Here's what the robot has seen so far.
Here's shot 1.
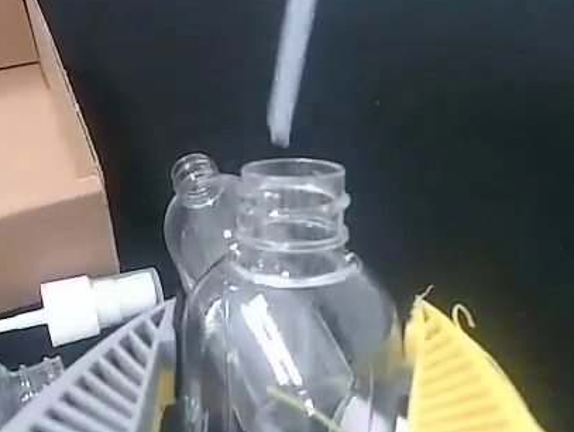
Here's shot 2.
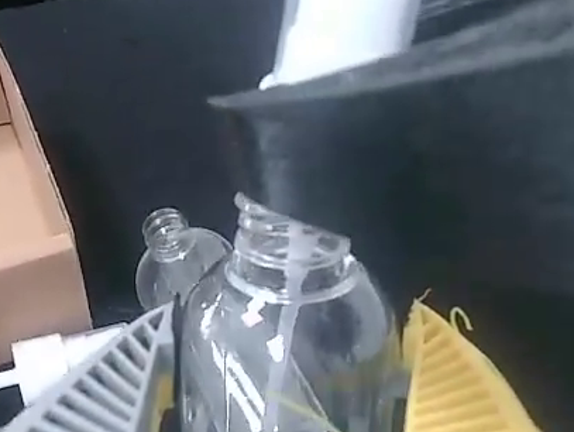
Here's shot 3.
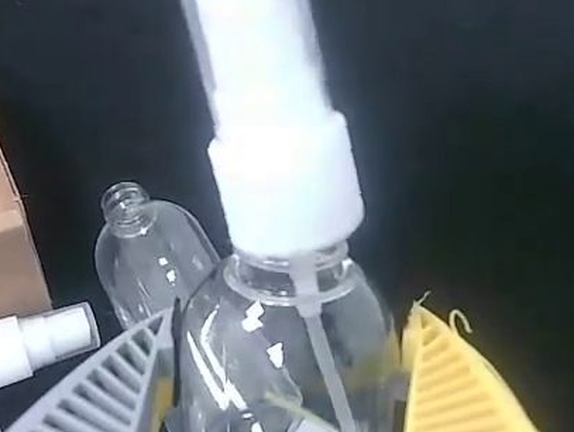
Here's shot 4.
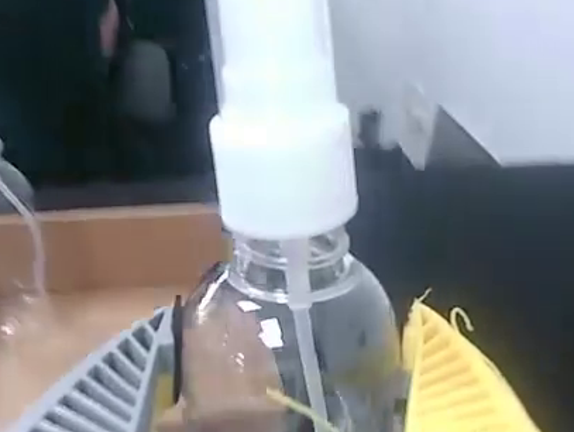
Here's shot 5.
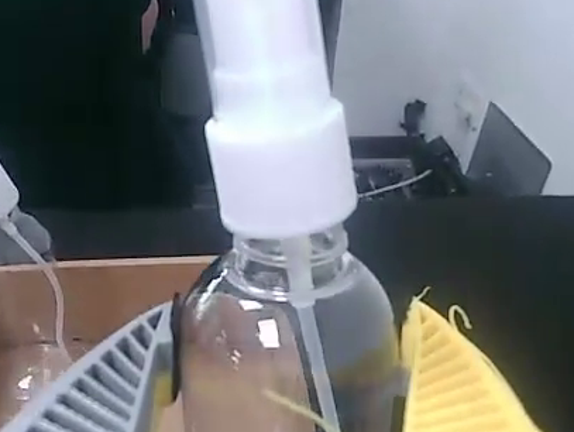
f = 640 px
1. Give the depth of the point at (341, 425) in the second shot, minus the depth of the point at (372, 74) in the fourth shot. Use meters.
-1.61 m
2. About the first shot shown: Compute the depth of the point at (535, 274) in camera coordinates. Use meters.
0.28 m
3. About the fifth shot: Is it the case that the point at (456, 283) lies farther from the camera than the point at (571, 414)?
yes
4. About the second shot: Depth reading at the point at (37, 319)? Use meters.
0.22 m
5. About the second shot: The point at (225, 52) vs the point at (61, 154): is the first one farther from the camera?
yes
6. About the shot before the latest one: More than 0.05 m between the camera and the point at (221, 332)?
yes
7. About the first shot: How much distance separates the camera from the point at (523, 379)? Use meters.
0.24 m
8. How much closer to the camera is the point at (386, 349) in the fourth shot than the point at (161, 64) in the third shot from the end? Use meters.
0.27 m
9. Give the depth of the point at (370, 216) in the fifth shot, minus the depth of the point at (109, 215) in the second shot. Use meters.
0.16 m
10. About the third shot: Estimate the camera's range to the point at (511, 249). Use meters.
0.29 m
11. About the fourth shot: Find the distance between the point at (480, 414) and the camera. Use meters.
0.10 m
